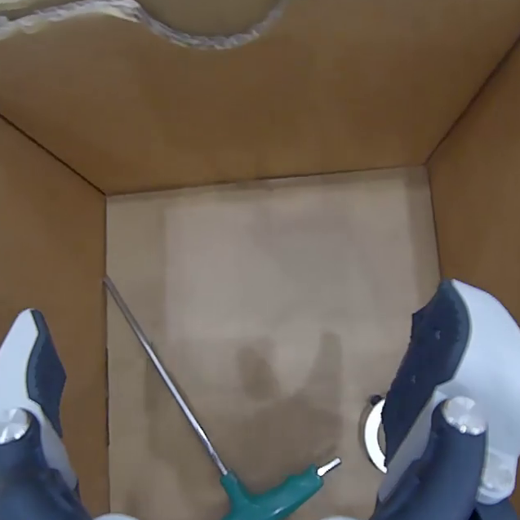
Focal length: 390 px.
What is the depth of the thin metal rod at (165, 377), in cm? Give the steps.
True size ≈ 15.2 cm
Edge pixels: (104, 277), (225, 474)
Size in pixels = √((225 - 104)² + (474 - 277)²) = 231 px
Distance = focal length × true size / size in pixels = 390 × 15.2 / 231 = 25.7 cm
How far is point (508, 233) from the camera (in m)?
0.17
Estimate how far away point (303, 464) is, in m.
0.24
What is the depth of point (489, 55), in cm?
15.2
